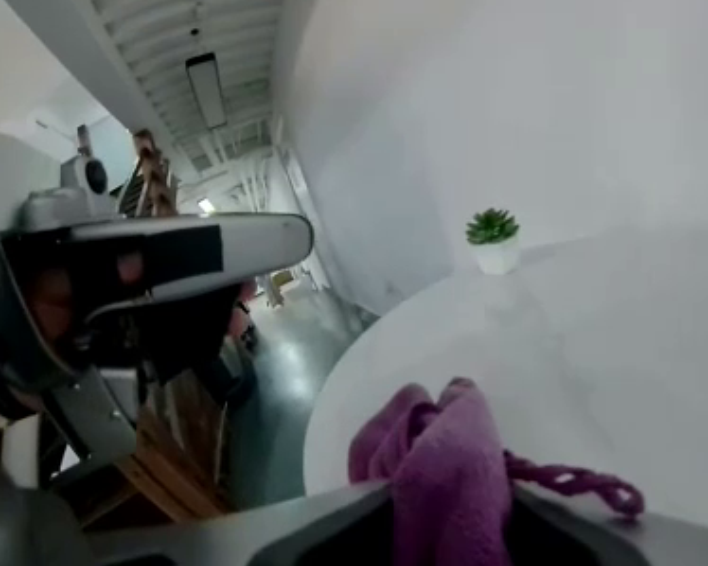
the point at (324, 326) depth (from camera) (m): 3.03
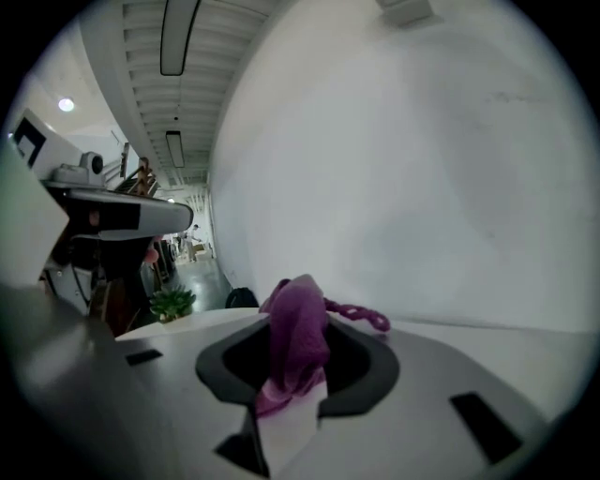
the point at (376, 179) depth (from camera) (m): 0.22
